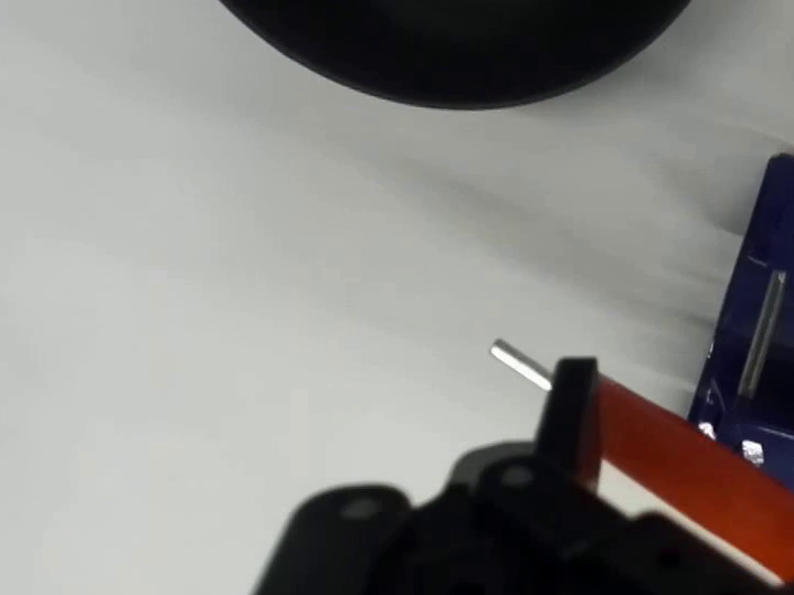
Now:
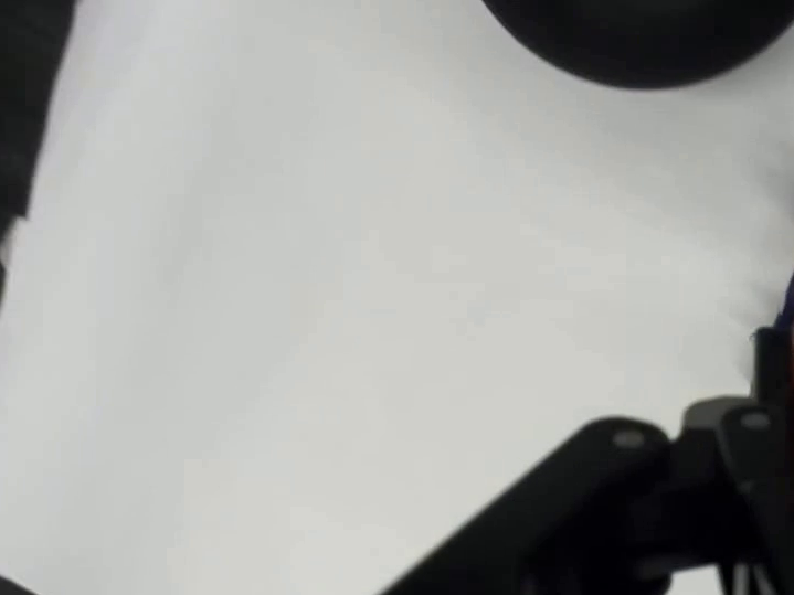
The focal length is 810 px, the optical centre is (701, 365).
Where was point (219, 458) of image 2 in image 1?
out of view
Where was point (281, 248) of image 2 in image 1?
out of view
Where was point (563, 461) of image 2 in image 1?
on the gripper
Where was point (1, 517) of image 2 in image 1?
out of view
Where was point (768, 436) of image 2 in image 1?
on the gripper
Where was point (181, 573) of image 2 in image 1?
out of view
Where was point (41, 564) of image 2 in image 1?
out of view
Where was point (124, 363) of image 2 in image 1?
out of view
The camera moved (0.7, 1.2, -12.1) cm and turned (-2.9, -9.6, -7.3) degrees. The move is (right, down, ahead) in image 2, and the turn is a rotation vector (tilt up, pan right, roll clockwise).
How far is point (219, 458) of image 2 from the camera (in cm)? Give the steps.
Same point in image 1: out of view, so can't triangulate
Depth ~ 55.2 cm
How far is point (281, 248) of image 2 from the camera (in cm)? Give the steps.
Same point in image 1: out of view, so can't triangulate
Depth ~ 52.3 cm
